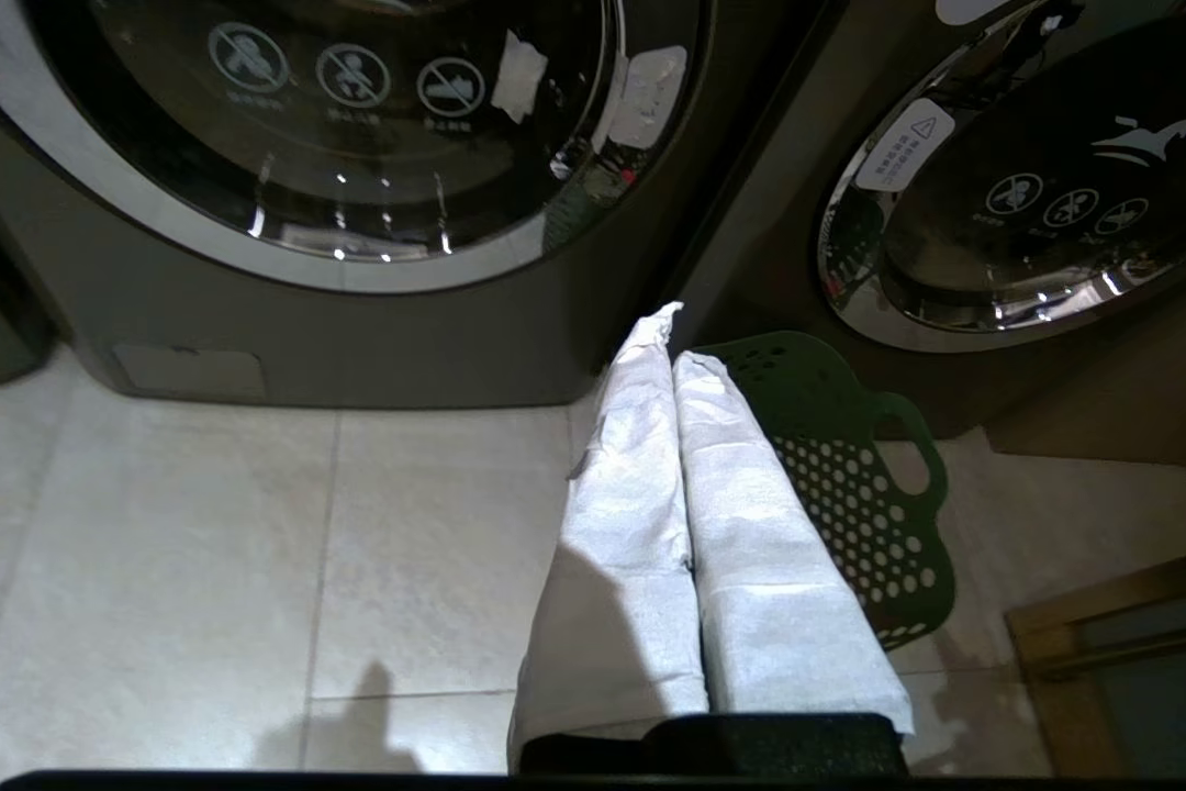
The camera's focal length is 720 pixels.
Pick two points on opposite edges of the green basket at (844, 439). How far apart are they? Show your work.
Physical size ~ 37.1 cm
Edge pixels: (776, 332), (951, 609)
Apparent size = sqrt((951 - 776)**2 + (609 - 332)**2) = 328 px
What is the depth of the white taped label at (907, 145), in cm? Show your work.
Physical size ~ 9.1 cm
Edge pixels: (871, 190), (939, 106)
Apparent size = sqrt((939 - 871)**2 + (190 - 106)**2) = 108 px
Distance = focal length * physical size / apparent size = 720 * 9.1 / 108 = 60.7 cm
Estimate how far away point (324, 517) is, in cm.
92.3
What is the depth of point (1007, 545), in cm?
121.5
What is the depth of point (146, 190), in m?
0.60
